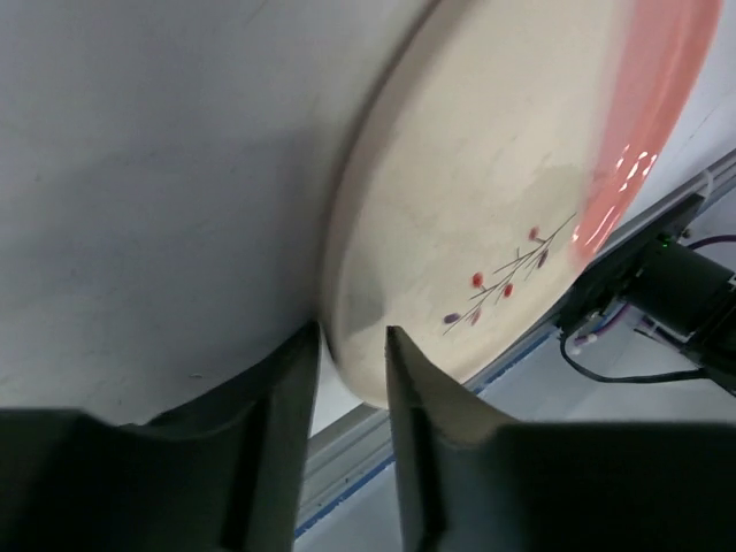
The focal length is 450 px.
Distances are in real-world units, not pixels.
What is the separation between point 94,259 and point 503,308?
0.198m

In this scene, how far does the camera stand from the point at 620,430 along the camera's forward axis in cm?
3.3

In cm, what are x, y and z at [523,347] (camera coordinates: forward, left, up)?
(33.9, -11.9, -5.2)

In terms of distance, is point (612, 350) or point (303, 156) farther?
point (612, 350)

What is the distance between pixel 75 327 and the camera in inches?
3.77

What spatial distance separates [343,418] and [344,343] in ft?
0.207

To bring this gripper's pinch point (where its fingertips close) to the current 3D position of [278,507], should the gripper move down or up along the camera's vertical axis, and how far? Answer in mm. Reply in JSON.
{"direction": "down", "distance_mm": 27}

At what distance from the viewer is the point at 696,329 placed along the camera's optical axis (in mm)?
337

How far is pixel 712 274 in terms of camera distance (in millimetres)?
340

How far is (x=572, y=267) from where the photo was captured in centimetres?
27.5

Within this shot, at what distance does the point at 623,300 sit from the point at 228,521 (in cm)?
41.0

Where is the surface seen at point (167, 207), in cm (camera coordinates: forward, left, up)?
(9.4, 4.2, 1.5)

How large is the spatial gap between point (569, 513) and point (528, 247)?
20.2cm

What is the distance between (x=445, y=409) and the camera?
0.258 ft

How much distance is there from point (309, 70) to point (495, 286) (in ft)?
0.493

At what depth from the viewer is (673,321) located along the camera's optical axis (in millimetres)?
352

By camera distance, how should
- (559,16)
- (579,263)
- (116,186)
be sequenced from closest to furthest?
(116,186) < (559,16) < (579,263)

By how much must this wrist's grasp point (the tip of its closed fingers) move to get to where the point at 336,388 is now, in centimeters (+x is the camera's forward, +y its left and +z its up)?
(3.6, 0.6, -2.7)

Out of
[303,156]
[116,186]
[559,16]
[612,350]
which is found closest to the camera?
[116,186]

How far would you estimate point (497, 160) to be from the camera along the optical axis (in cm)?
15.7

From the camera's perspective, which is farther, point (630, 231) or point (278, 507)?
point (630, 231)

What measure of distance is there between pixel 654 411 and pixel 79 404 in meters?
1.031

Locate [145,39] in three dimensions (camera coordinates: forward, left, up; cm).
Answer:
(7.4, 3.7, 4.0)

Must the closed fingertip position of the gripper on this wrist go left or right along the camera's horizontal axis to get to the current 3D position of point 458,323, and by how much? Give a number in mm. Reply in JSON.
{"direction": "right", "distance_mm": 49}

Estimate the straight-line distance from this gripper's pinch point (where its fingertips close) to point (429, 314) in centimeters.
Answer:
5.0

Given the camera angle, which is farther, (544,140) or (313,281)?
(544,140)

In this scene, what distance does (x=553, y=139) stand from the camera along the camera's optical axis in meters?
0.175
